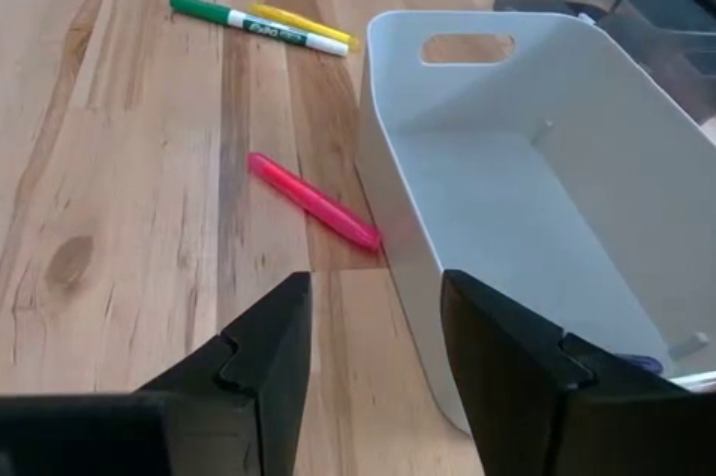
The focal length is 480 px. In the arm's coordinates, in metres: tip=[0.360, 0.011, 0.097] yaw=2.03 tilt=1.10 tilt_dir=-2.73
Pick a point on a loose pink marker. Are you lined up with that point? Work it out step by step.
Loose pink marker: pixel (313, 199)
Going straight down, the gripper lands at: (336, 438)
Offset right in the picture ≈ -0.014 m
Offset up in the picture ≈ 0.114 m
Picture right, in the arm's axes = (cos(yaw), sin(yaw)) = (cos(2.03), sin(2.03)) = (-0.443, 0.896)
Picture up, in the arm's axes = (-sin(yaw), cos(yaw)) = (-0.896, -0.443)
Move = offset right × picture right + offset up × picture up = -0.014 × (-0.443, 0.896) + 0.114 × (-0.896, -0.443) = (-0.096, -0.063) m
Goal = tip + move = (0.360, 0.011) + (-0.096, -0.063) = (0.264, -0.052) m
Distance to move = √((-0.096)² + (-0.063)²) = 0.115 m
Lined up (within 0.02 m)? 0.115 ≥ 0.02, so no
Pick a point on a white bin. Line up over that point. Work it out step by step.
White bin: pixel (551, 193)
Going straight down, the gripper lands at: (336, 438)
Offset right in the picture ≈ 0.130 m
Offset up in the picture ≈ 0.142 m
Picture right, in the arm's axes = (cos(yaw), sin(yaw)) = (cos(2.03), sin(2.03)) = (-0.443, 0.896)
Picture up, in the arm's axes = (-sin(yaw), cos(yaw)) = (-0.896, -0.443)
Move = offset right × picture right + offset up × picture up = 0.130 × (-0.443, 0.896) + 0.142 × (-0.896, -0.443) = (-0.185, 0.054) m
Goal = tip + move = (0.360, 0.011) + (-0.185, 0.054) = (0.175, 0.065) m
Distance to move = √((-0.185)² + 0.054²) = 0.193 m
Already lined up (within 0.02 m)? 0.193 ≥ 0.02, so no
